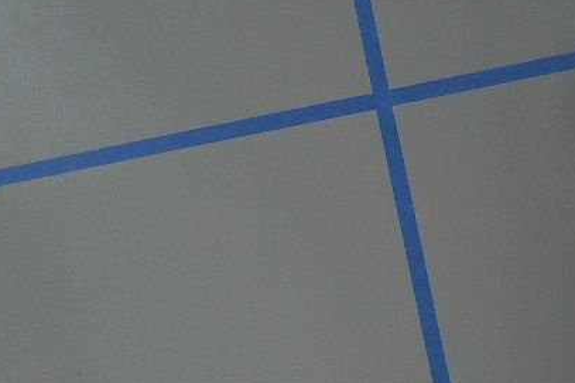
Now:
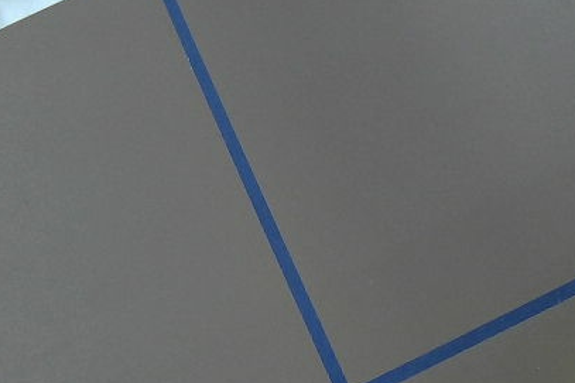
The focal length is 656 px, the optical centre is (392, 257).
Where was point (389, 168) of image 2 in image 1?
out of view
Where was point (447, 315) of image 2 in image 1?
[517, 35]
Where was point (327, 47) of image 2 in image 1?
out of view
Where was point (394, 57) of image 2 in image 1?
out of view
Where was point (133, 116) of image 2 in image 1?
out of view
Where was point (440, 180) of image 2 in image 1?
out of view
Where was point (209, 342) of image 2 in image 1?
out of view
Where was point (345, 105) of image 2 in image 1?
out of view
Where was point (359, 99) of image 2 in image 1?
out of view
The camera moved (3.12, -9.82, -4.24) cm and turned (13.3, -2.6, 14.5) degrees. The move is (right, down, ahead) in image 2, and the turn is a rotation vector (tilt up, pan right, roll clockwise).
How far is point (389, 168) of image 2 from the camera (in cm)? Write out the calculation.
Match in image 1: out of view, so can't triangulate
Estimated depth ≈ 48.8 cm
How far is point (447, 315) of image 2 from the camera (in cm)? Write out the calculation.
Match in image 1: (517, 35)
Lens distortion: small
Corrected for the turn = (517, 35) rotated by (-13.3, 2.6, -14.5) degrees = (502, 166)
Parallax in y = 166 - 315 = -149 px
Pixels from centre = 166 - 257 = -91 px
Depth = (focal length · move down - pixels from centre · move ahead) / parallax = (656 · (-9.82) - (-91) · (-4.24)) / (-149) = (-6441.92 - 385.84) / (-149) = -6827.76 / (-149) = 45.8 cm
